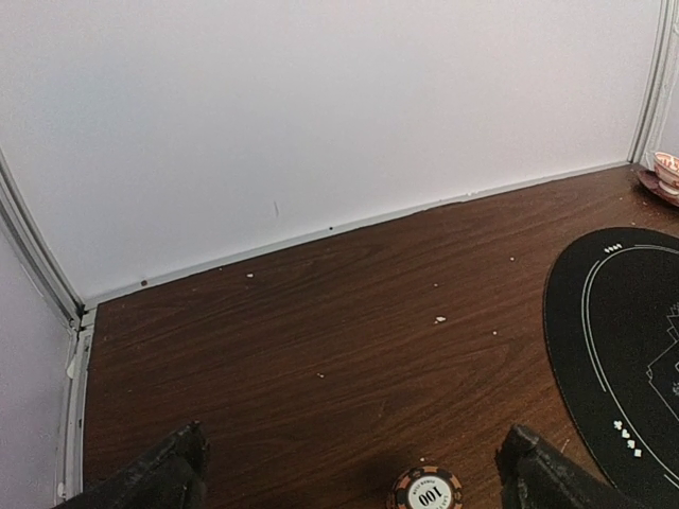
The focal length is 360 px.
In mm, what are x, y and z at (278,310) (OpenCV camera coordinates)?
(-71, 45, 355)

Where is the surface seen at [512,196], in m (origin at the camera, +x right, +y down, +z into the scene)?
(0.258, -0.108, 0.516)

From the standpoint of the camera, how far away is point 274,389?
0.285 metres

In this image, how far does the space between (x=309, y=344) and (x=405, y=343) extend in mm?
88

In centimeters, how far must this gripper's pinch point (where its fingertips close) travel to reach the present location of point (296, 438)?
18.2

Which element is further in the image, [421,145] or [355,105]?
[421,145]

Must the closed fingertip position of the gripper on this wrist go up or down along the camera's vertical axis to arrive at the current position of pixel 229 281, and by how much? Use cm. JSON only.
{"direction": "up", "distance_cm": 3.5}

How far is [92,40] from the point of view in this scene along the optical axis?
23.5 centimetres

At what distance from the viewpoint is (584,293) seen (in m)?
0.347

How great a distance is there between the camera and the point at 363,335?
1.074 ft

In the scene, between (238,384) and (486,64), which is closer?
(238,384)

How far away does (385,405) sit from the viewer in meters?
0.271

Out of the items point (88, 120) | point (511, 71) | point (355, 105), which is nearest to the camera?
point (88, 120)

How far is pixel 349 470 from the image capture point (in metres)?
0.230

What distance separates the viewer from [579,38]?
427mm

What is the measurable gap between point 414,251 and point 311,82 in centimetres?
22.7

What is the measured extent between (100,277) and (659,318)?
69.3cm

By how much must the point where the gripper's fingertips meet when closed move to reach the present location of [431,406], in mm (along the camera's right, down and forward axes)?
(65, 61, 174)

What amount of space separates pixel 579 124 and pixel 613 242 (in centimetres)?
27.2

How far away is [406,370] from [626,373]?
8.67 inches

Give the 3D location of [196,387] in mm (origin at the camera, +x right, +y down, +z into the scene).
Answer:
(-135, 109, 285)

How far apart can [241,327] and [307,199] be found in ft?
0.607

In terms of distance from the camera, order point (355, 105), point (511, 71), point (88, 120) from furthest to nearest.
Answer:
point (511, 71), point (355, 105), point (88, 120)

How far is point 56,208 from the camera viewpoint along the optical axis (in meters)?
0.314

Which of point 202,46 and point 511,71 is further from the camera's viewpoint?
point 511,71

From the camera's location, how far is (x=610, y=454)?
20.8 centimetres

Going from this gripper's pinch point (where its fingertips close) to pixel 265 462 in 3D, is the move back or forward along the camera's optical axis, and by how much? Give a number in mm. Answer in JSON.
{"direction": "forward", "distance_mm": 142}
